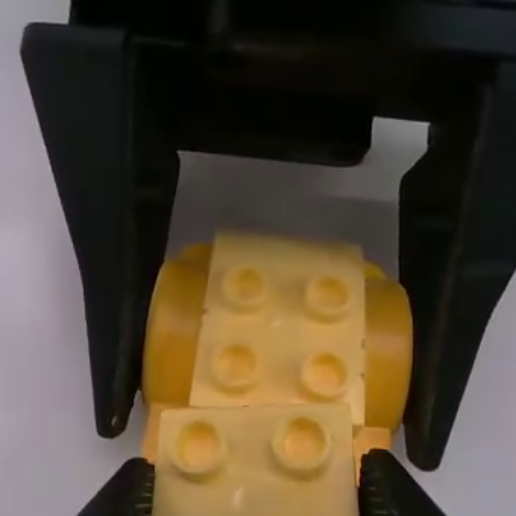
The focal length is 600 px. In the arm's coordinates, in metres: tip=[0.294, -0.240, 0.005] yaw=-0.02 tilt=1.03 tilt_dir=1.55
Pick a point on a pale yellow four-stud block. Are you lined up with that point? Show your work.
Pale yellow four-stud block: pixel (252, 510)
Spot straight below the gripper: (258, 487)
Gap right in the picture ≈ -0.001 m
Gap up in the picture ≈ -0.004 m
Picture right, in the arm's axes = (cos(yaw), sin(yaw)) = (cos(-0.02), sin(-0.02)) = (1.000, -0.020)
Picture up, in the arm's axes = (-sin(yaw), cos(yaw)) = (0.020, 1.000)
Move = gap right × picture right + gap up × picture up = -0.001 × (1.000, -0.020) + (-0.004) × (0.020, 1.000) = (-0.001, -0.004) m
Goal = tip + move = (0.294, -0.240) + (-0.001, -0.004) = (0.293, -0.244) m
Length of the move = √((-0.001)² + (-0.004)²) = 0.004 m
Lined up (within 0.02 m)? 0.004 < 0.02, so yes
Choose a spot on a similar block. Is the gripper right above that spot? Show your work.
Similar block: pixel (278, 311)
Spot straight below the gripper: (258, 487)
Gap right in the picture ≈ 0.003 m
Gap up in the picture ≈ 0.034 m
Picture right, in the arm's axes = (cos(yaw), sin(yaw)) = (cos(-0.02), sin(-0.02)) = (1.000, -0.020)
Picture up, in the arm's axes = (-sin(yaw), cos(yaw)) = (0.020, 1.000)
Move = gap right × picture right + gap up × picture up = 0.003 × (1.000, -0.020) + 0.034 × (0.020, 1.000) = (0.004, 0.034) m
Goal = tip + move = (0.294, -0.240) + (0.004, 0.034) = (0.298, -0.206) m
Length of the move = √(0.004² + 0.034²) = 0.034 m
Lined up (within 0.02 m)? 0.034 ≥ 0.02, so no
